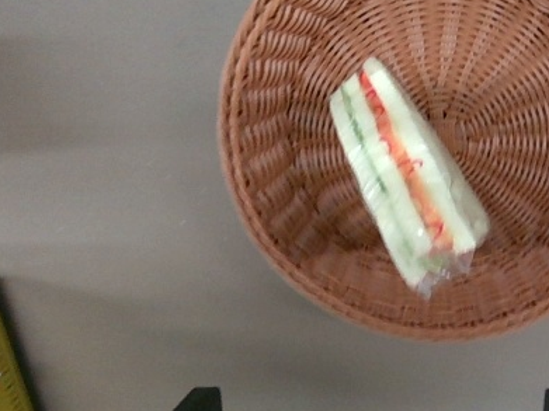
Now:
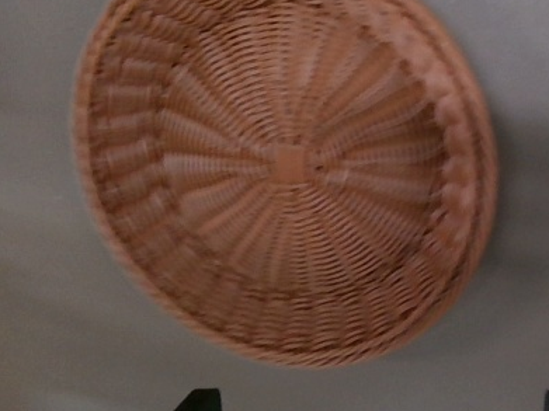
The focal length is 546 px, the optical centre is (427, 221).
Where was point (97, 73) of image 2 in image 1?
[243, 79]
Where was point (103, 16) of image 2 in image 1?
[248, 17]
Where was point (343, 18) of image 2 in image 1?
out of view
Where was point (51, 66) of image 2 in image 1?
[163, 86]
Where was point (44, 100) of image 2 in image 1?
[158, 123]
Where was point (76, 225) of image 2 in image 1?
[205, 246]
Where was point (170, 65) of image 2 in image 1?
[300, 60]
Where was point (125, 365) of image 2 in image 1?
[271, 378]
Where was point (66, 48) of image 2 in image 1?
[178, 64]
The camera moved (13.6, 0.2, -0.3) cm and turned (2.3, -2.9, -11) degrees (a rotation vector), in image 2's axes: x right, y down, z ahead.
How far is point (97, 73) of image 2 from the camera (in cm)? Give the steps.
Match in image 1: (243, 79)
Lens distortion: small
Without the rotation = (243, 79) rotated by (-2.3, 2.9, 11) degrees = (302, 75)
Disparity in x = 302 - 97 = 205 px
Pixels from centre = 302 - 427 = -125 px
Depth = (focal length * move right - pixels from centre * move ahead) / disparity = (546 * 13.6 - (-125) * (-0.3)) / 205 = (7425.6 - 37.5) / 205 = 7388.1 / 205 = 36.0 cm
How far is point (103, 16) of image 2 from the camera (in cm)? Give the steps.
Match in image 1: (248, 17)
Lens distortion: small
Without the rotation = (248, 17) rotated by (-2.3, 2.9, 11) degrees = (319, 17)
Disparity in x = 319 - 103 = 216 px
Pixels from centre = 319 - 427 = -108 px
Depth = (focal length * move right - pixels from centre * move ahead) / disparity = (546 * 13.6 - (-108) * (-0.3)) / 216 = (7425.6 - 32.4) / 216 = 7393.2 / 216 = 34.2 cm
